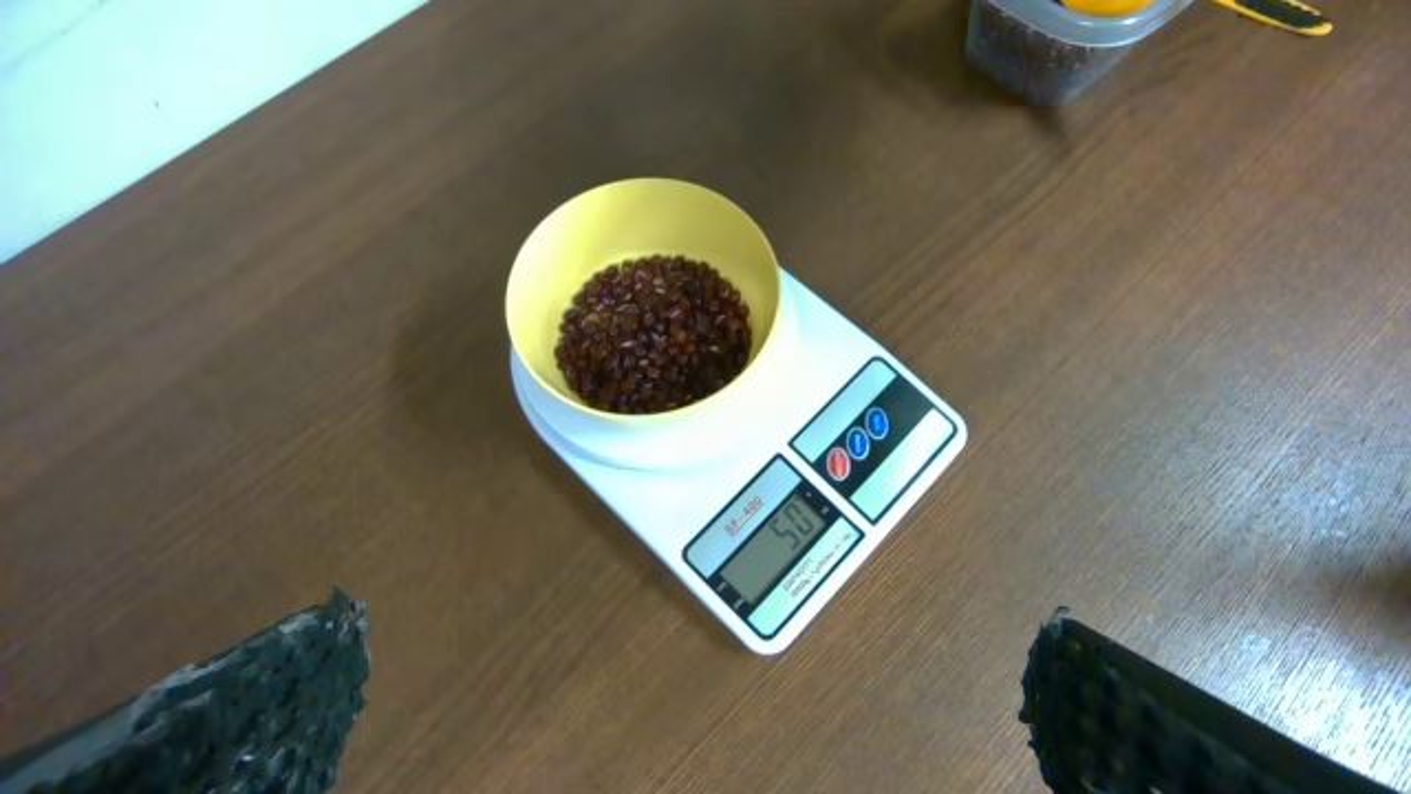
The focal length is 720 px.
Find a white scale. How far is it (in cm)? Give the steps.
Position in the image: (761, 510)
Endpoints: (627, 522), (837, 312)
Apparent size = √((837 - 627)² + (522 - 312)²) = 297 px
Actual size ≈ 15.1 cm
Distance = focal length · actual size / apparent size = 720 · 15.1 / 297 = 36.6 cm
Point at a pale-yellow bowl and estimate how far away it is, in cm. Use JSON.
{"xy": [633, 219], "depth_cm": 34.6}
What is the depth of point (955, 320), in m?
0.40
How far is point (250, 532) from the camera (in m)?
0.36
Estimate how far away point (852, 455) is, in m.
0.34
